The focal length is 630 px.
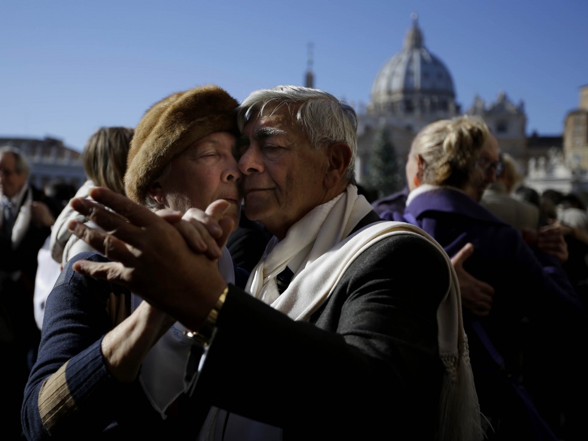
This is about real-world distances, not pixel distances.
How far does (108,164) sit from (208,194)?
3.32 feet

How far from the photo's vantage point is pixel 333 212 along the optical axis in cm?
127

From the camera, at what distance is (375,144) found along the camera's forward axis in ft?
142

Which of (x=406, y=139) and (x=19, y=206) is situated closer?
(x=19, y=206)

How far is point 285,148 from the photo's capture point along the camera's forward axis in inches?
50.1

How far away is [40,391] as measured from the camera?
1089 mm

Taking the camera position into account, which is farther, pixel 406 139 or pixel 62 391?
pixel 406 139

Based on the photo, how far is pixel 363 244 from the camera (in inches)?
43.3

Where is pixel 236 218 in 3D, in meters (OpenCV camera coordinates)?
(-0.13, 0.00, 1.43)

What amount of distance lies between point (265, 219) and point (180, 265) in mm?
494

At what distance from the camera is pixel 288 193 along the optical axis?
1.28 metres

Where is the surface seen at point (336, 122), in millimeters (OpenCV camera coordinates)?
(86, -200, 1288)

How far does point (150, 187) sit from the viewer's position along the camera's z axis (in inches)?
56.6

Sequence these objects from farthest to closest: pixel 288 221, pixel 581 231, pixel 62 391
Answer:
pixel 581 231, pixel 288 221, pixel 62 391

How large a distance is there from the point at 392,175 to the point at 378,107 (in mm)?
26699

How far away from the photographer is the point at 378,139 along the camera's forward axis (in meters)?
43.0

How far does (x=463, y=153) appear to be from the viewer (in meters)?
2.04

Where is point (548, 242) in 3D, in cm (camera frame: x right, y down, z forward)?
(89, 8, 220)

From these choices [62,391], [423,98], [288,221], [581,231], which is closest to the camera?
[62,391]

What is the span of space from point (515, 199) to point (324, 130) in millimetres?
1754

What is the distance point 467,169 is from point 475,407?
995 mm

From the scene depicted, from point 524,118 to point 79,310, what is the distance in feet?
204

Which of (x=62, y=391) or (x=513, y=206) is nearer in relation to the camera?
(x=62, y=391)
